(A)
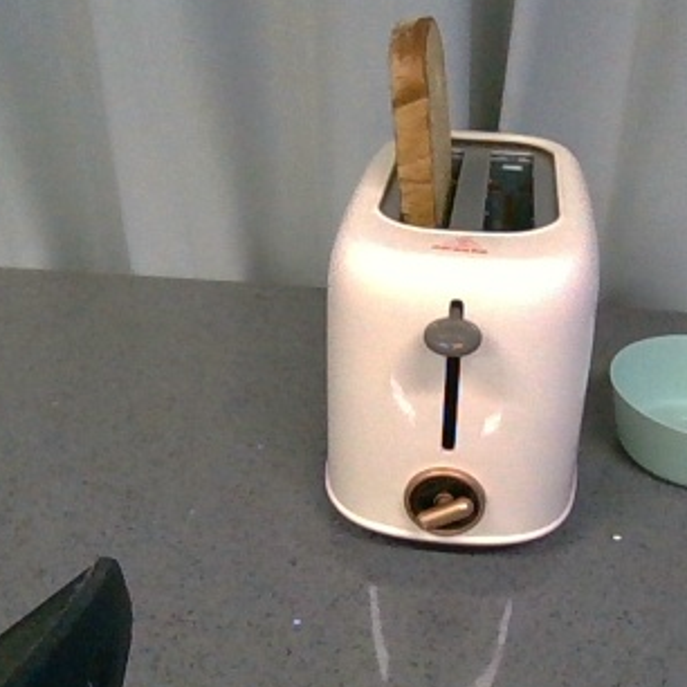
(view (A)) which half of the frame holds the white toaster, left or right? right
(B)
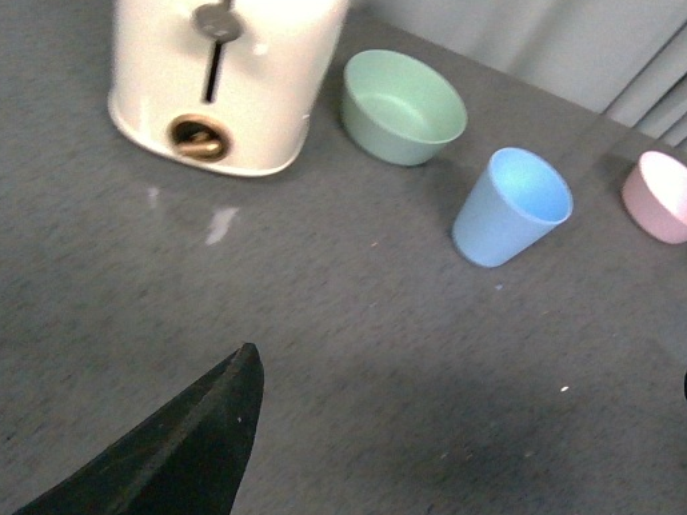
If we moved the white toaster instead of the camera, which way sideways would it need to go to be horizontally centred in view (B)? right
